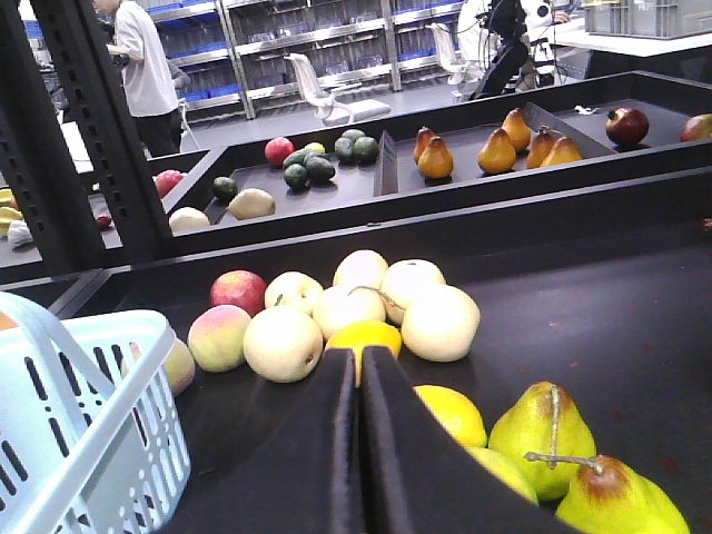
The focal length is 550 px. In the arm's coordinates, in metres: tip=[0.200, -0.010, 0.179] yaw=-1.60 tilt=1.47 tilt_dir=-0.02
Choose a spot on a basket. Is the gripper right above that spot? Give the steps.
Basket: at (95, 461)
Going straight down, the gripper lands: below the picture
Offset right in the picture ≈ -0.172 m
Offset up in the picture ≈ 0.146 m
Picture right, in the arm's axes = (cos(yaw), sin(yaw)) = (cos(-1.60), sin(-1.60)) = (-0.029, -1.000)
Picture up, in the arm's axes = (-sin(yaw), cos(yaw)) = (1.000, -0.029)
Move = offset right * picture right + offset up * picture up = -0.172 * (-0.029, -1.000) + 0.146 * (1.000, -0.029) = (0.151, 0.168) m
New position = tip + move = (0.200, -0.010) + (0.151, 0.168) = (0.351, 0.158) m
Length of the move = sqrt(0.151^2 + 0.168^2) = 0.226 m
Lined up (within 0.02 m)? 0.226 >= 0.02, so no
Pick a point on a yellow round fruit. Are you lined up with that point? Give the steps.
Yellow round fruit: at (456, 412)
Going straight down, the gripper lands: below the picture
Offset right in the picture ≈ 0.056 m
Offset up in the picture ≈ 0.237 m
Picture right, in the arm's axes = (cos(yaw), sin(yaw)) = (cos(-1.60), sin(-1.60)) = (-0.029, -1.000)
Picture up, in the arm's axes = (-sin(yaw), cos(yaw)) = (1.000, -0.029)
Move = offset right * picture right + offset up * picture up = 0.056 * (-0.029, -1.000) + 0.237 * (1.000, -0.029) = (0.235, -0.063) m
New position = tip + move = (0.200, -0.010) + (0.235, -0.063) = (0.435, -0.073) m
Length of the move = sqrt(0.235^2 + (-0.063)^2) = 0.243 m
Lined up (within 0.02 m)? 0.243 >= 0.02, so no
